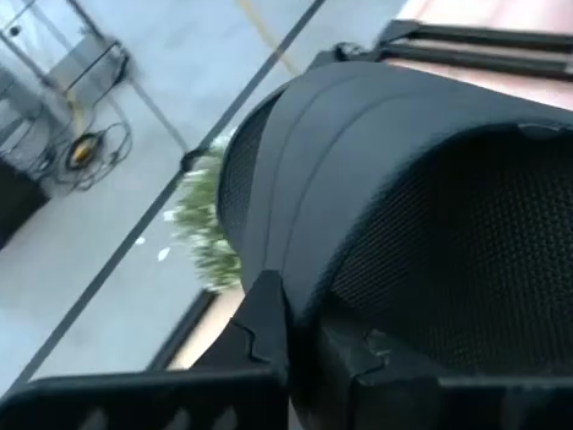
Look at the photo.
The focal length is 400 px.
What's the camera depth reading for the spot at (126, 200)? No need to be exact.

2.1 m

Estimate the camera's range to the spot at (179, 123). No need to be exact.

2.2 m

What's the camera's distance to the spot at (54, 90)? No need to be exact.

2.5 m

